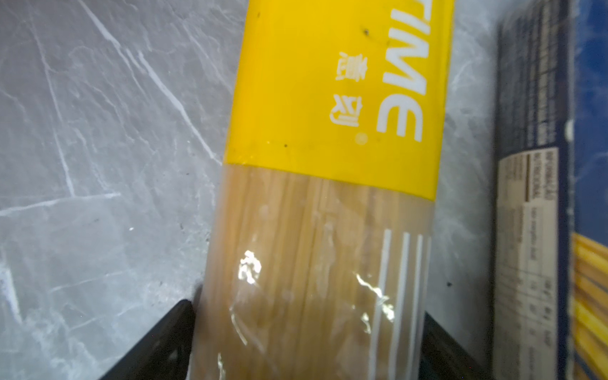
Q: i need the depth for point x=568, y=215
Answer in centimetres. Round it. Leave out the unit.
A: 7
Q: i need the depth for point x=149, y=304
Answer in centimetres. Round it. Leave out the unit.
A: 10
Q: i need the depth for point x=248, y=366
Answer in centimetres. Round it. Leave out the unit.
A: 7
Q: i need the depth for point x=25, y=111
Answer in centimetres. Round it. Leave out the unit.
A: 11
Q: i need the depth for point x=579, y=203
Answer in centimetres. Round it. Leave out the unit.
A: 7
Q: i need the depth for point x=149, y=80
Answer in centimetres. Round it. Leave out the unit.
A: 11
